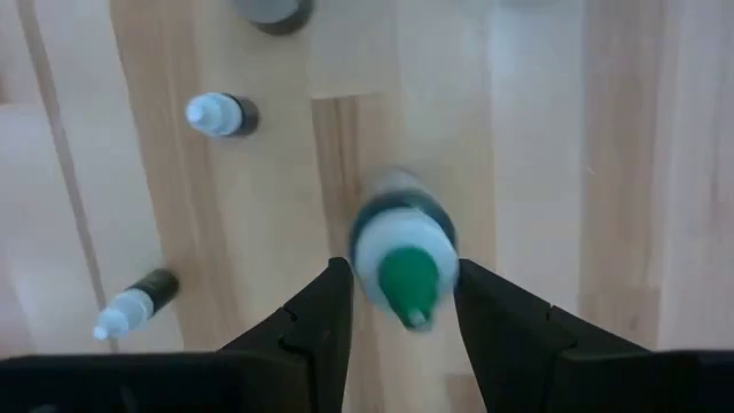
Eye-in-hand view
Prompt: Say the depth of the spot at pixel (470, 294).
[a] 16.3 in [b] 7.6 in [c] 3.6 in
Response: c

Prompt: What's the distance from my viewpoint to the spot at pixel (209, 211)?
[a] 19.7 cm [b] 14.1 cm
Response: a

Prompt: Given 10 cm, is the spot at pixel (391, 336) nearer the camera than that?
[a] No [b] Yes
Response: a

